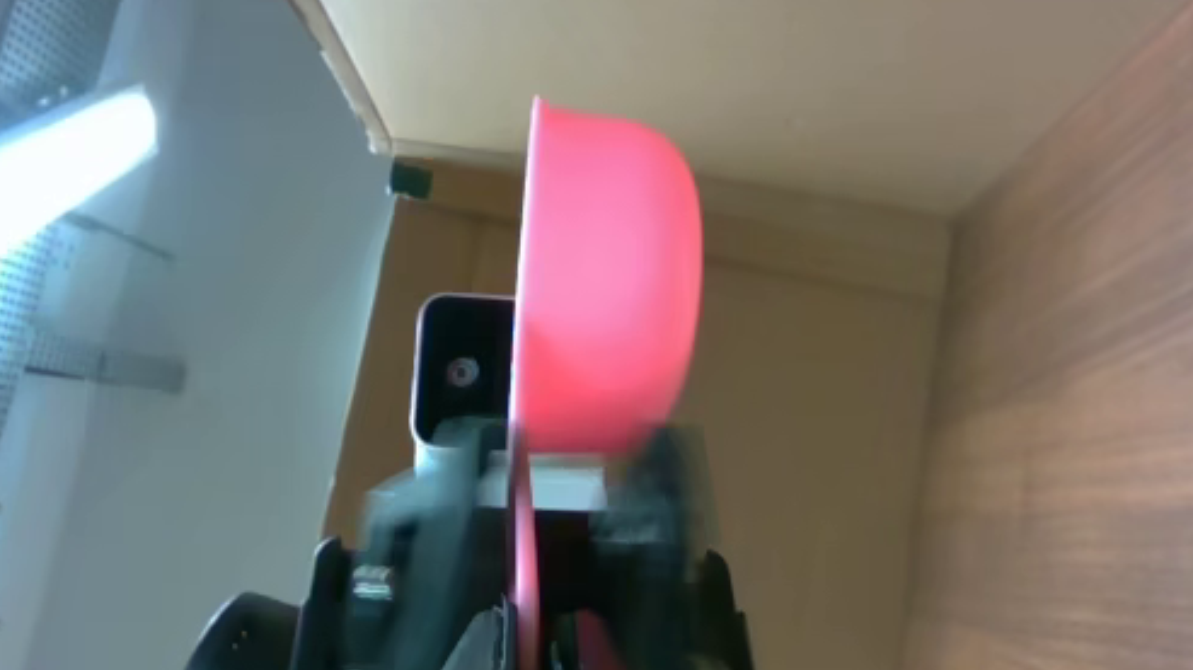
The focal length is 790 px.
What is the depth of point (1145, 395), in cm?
54.7
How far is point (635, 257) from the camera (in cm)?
13.3
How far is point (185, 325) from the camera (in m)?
2.298
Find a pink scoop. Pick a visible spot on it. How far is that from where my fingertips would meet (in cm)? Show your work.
Where the fingertips would meet: pixel (539, 647), depth ≈ 9.5 cm
Pink scoop: pixel (611, 201), depth ≈ 13.5 cm
Ahead = object depth − fingertip depth = 13.5 − 9.5 = 4.0 cm
Right of the fingertips ≈ 1.2 cm
Down from the fingertips ≈ -6.2 cm
Total distance = √(ahead² + right² + down²) = √(4.0² + 1.2² + (-6.2)²) = 7.5 cm
